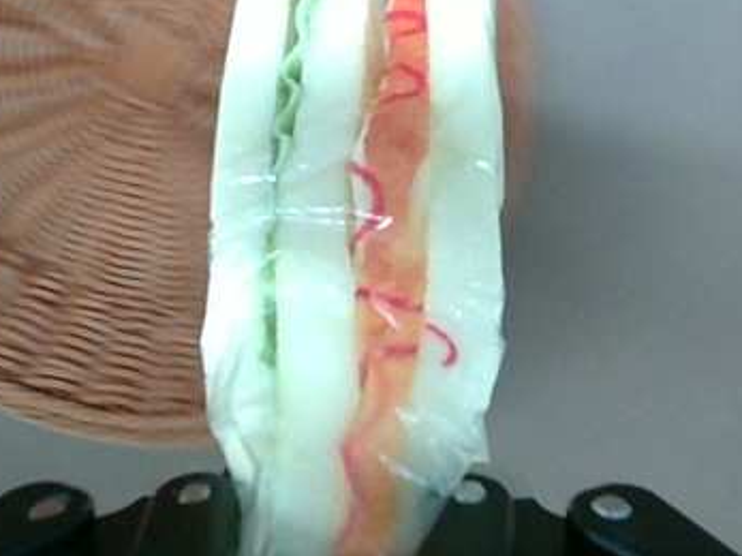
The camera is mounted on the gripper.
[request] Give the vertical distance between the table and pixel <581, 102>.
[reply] Its height is 0.0 cm.
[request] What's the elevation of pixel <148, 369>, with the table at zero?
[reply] Its height is 3.4 cm.
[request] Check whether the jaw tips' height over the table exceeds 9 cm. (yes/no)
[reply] yes
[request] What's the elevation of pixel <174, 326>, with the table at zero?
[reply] Its height is 2.0 cm.
